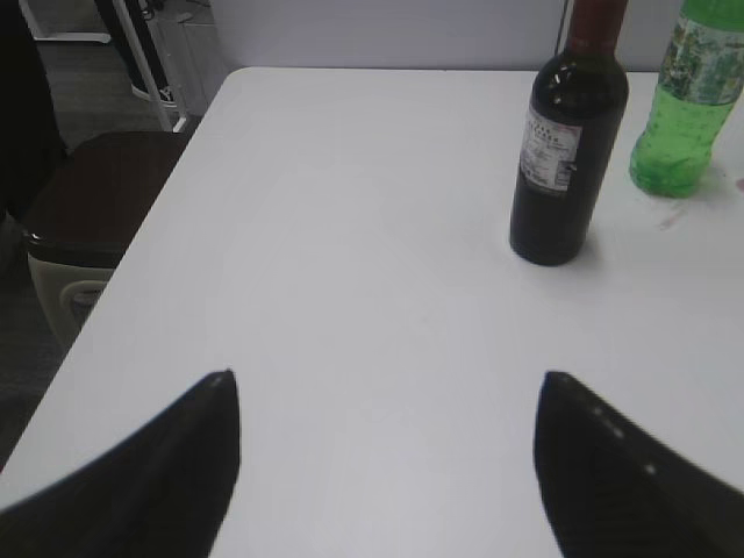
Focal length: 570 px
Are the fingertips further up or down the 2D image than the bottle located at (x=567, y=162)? In the 2D image, the fingertips appear further down.
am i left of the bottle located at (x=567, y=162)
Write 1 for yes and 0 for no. 1
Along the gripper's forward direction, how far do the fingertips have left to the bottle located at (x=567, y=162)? 28.0 centimetres more.
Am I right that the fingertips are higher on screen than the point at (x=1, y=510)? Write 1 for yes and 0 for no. 1.
